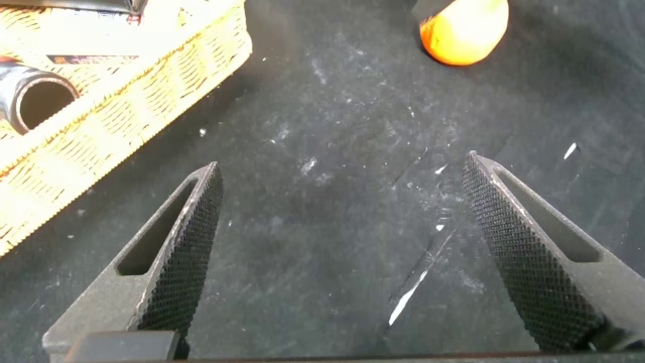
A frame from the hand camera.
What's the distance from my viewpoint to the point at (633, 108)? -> 0.314 meters.
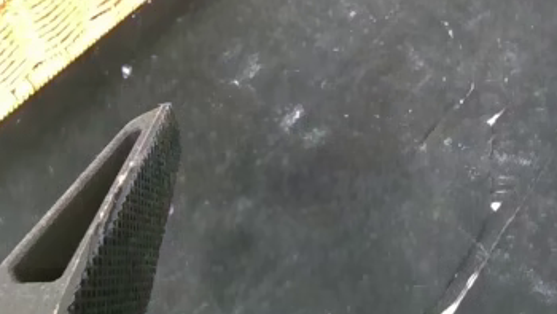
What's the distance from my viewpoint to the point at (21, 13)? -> 0.231 meters.
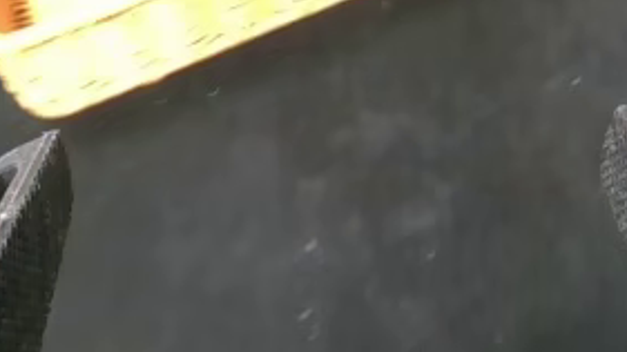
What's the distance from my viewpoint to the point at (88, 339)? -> 0.339 meters.
